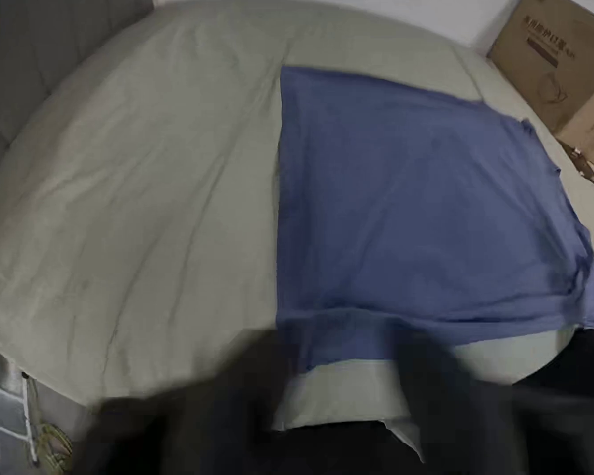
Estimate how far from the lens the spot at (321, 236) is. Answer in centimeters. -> 24.1 cm.
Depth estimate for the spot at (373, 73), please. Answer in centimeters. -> 40.7 cm.
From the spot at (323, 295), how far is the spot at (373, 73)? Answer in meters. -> 0.434 m.
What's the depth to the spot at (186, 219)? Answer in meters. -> 0.238 m.
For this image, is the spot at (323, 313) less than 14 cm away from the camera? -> No.
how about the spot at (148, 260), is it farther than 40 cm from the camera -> No.
